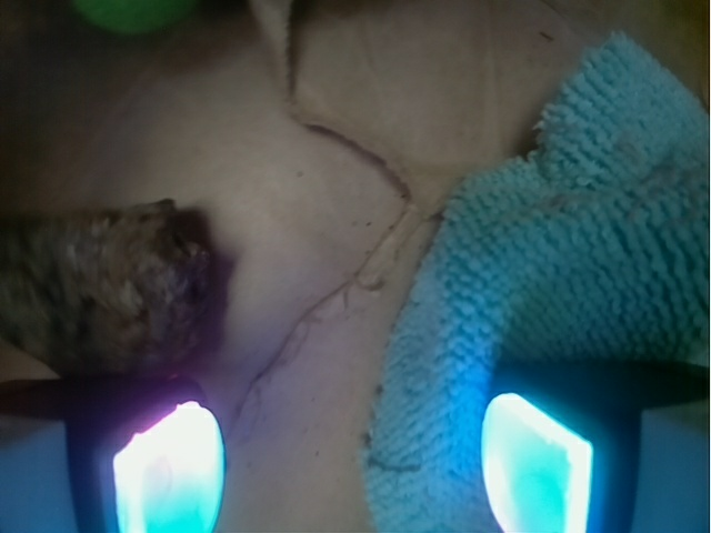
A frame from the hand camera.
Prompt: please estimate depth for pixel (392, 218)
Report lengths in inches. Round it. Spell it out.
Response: three inches

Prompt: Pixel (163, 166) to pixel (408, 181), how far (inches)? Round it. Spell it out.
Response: two inches

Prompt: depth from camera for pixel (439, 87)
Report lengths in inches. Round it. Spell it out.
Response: three inches

